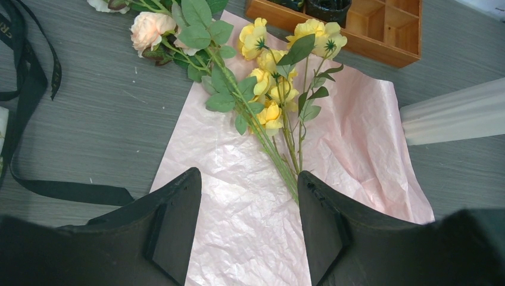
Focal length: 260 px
The black ribbon sits 33.4 cm from the camera.
Aligning the TCP with the black ribbon requires a shift to the left.
